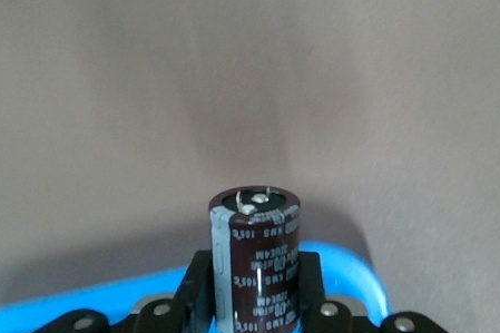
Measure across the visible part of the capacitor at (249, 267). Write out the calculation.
Actual size ~ 2.8 cm
Opposite edges: (213, 267), (297, 267)
Apparent size = 297 - 213 = 84 px
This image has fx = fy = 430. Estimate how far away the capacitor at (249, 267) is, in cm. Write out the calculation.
Depth = focal length * actual size / apparent size = 430 * 2.8 / 84 = 14.3 cm
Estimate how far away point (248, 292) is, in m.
0.14
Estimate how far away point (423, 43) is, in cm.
21.2
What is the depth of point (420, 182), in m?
0.22
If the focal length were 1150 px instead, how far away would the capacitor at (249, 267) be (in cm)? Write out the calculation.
Depth = focal length * actual size / apparent size = 1150 * 2.8 / 84 = 38.3 cm
